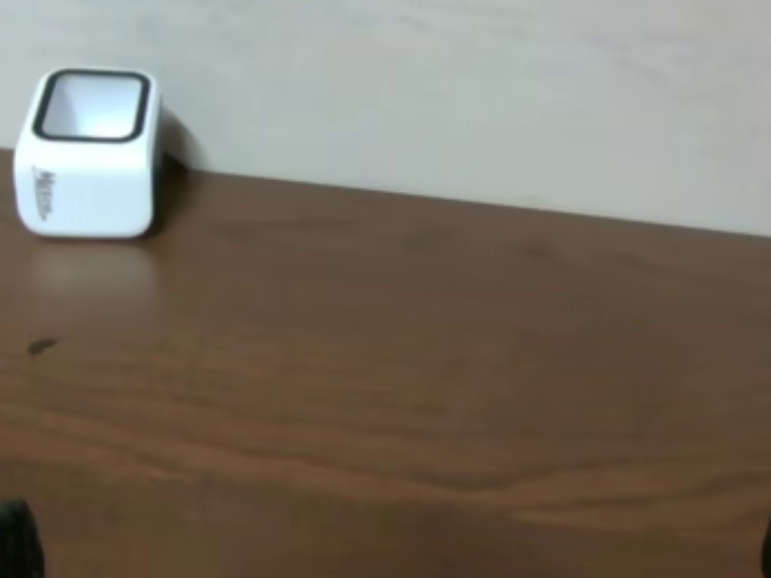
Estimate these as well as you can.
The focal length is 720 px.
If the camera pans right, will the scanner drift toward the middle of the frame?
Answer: no
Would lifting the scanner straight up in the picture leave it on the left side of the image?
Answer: yes
